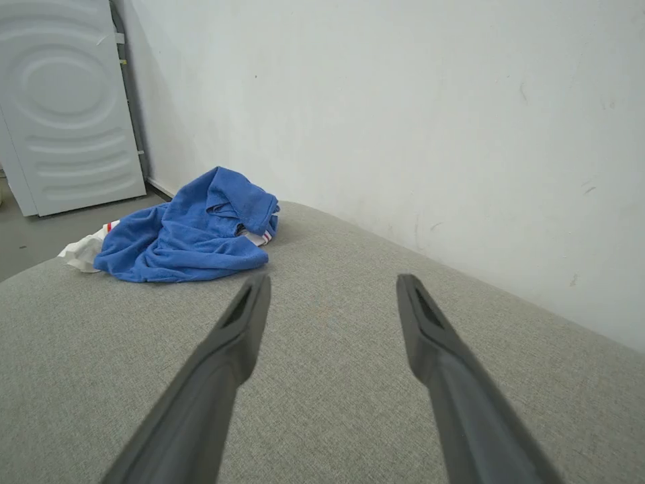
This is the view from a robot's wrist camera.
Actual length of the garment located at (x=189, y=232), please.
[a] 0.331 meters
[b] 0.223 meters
[b]
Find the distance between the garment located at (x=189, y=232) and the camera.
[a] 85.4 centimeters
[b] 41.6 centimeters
[b]
